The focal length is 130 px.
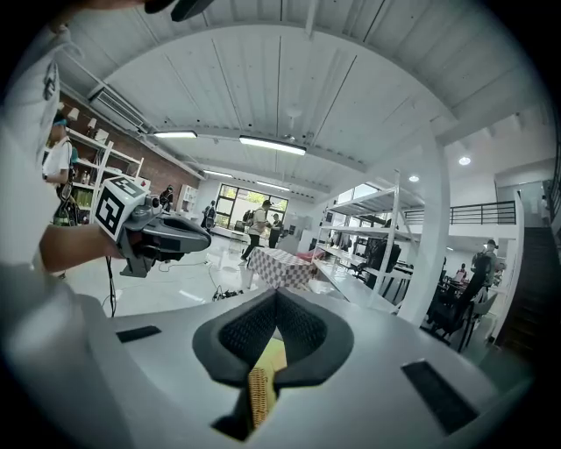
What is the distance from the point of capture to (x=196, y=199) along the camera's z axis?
17.307 ft

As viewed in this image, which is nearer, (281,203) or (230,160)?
(230,160)

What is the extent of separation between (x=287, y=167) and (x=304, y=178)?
2.570 feet

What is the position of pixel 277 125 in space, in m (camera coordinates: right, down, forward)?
(-0.019, -1.675, 2.037)

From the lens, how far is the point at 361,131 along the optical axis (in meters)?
1.60

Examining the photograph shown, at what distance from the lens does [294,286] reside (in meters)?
1.79

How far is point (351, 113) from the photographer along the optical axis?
1.36 m

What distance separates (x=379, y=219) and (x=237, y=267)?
286.76 inches

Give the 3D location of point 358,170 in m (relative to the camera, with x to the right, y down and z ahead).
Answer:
(1.635, -1.027, 2.357)

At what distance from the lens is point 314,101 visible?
1.36 meters

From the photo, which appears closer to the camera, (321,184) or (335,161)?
(335,161)

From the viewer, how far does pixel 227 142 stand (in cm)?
288.4

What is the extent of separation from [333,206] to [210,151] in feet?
12.26

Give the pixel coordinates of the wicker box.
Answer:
(257, 397)

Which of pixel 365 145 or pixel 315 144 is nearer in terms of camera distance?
pixel 365 145

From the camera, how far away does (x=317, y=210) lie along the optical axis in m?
5.53

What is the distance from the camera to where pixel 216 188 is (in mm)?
5283

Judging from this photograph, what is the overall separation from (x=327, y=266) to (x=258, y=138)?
9.088 ft
